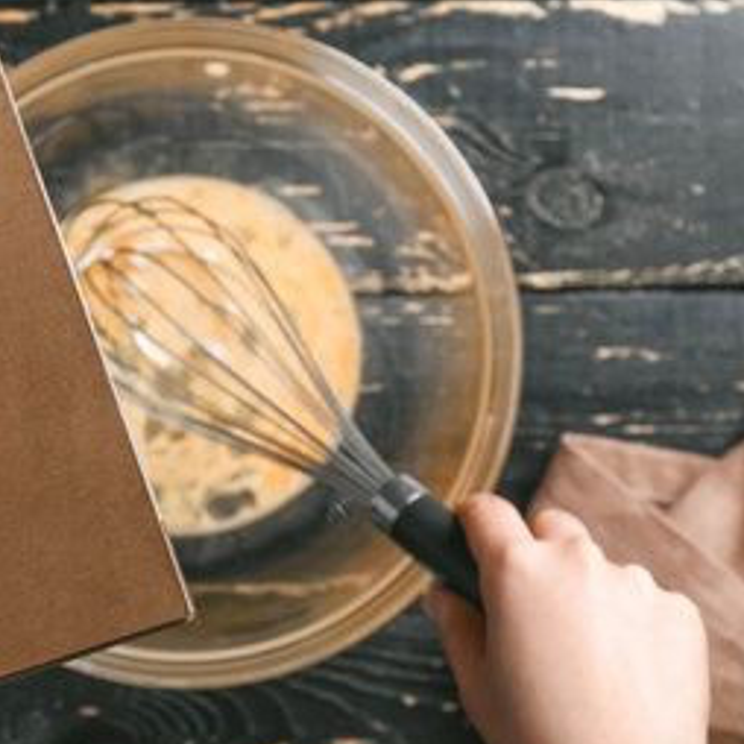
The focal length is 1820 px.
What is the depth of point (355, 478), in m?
0.65
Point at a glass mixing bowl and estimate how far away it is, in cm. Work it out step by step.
Location: (382, 262)
Opposite edges: (235, 21), (370, 631)
Apparent span = √((370 - 235)² + (631 - 21)²) = 625 px
Actual span ≈ 23.2 cm
Distance from the camera = focal length × actual span / apparent span = 1820 × 23.2 / 625 = 67.6 cm
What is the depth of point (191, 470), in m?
0.67
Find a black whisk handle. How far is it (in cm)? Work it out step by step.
Location: (429, 534)
Opposite edges: (385, 484), (481, 604)
Apparent span = √((481 - 385)² + (604 - 484)²) = 154 px
Actual span ≈ 4.9 cm
Distance from the camera = focal length × actual span / apparent span = 1820 × 4.9 / 154 = 57.9 cm
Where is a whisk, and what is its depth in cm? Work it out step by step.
Location: (241, 364)
Opposite edges: (77, 212), (475, 590)
Apparent span = √((475 - 77)² + (590 - 212)²) = 549 px
Actual span ≈ 20.3 cm
Distance from the camera = focal length × actual span / apparent span = 1820 × 20.3 / 549 = 67.3 cm
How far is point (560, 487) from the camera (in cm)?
68.0
